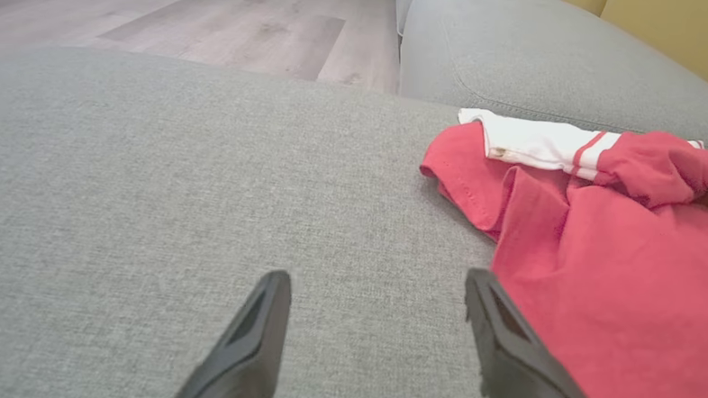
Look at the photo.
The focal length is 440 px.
**Question:** Which is farther away in this picture, point (516, 242) or point (378, 339)?
**Answer:** point (516, 242)

**Question:** Which of point (681, 333) or point (146, 170) is the shorter distance from the camera?
**Answer:** point (681, 333)

**Question:** distance from camera to point (681, 23)? I need it in cm. No need to be exact. Number only.
**Answer:** 102

**Question:** Next: point (658, 320) or point (206, 156), which is closer to the camera?
**Answer:** point (658, 320)

**Question:** What distance is there between point (378, 339) and point (516, 242)? I need it in cm. No need to be exact. Number only.
**Answer:** 8

**Question:** Estimate the distance that separates point (658, 320) and point (681, 333). I need it in cm. No need to be exact. Number only.
**Answer:** 1

